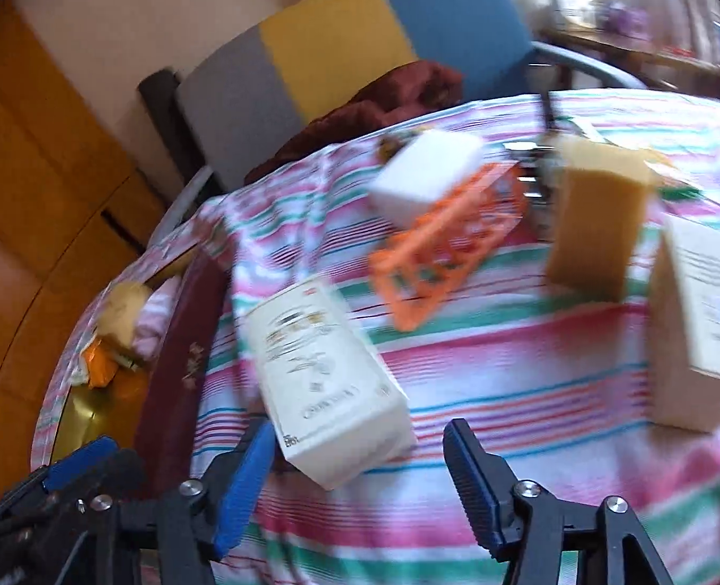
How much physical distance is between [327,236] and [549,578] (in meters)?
0.289

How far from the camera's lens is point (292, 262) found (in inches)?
11.61

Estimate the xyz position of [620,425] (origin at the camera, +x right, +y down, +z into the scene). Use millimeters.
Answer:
(123, 57, 107)

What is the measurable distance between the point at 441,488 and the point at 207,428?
0.555 feet

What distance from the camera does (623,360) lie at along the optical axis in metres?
0.126

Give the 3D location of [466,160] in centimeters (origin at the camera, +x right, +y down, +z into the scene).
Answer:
(8.0, -10.2, 22.5)

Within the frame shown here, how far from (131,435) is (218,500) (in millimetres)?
297

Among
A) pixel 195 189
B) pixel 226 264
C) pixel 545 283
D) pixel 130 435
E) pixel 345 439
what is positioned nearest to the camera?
pixel 345 439

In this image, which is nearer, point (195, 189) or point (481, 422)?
point (481, 422)

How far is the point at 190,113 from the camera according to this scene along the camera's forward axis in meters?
0.895

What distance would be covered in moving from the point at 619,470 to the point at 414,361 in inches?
4.95

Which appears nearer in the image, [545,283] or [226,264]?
[545,283]

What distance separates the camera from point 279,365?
139mm

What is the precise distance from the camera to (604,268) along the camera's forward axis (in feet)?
0.487

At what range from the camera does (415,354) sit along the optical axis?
0.181m

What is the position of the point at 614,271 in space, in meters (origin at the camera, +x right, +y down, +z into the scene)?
(0.145, -0.017, 0.145)

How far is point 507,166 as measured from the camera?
19.6 centimetres

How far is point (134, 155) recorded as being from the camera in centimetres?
118.2

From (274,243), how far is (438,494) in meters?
0.280

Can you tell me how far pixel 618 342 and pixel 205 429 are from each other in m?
0.272

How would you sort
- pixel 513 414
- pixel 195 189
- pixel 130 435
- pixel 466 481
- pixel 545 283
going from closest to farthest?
pixel 466 481 → pixel 513 414 → pixel 545 283 → pixel 130 435 → pixel 195 189

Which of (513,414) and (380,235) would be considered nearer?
(513,414)

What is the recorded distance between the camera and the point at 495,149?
0.302m
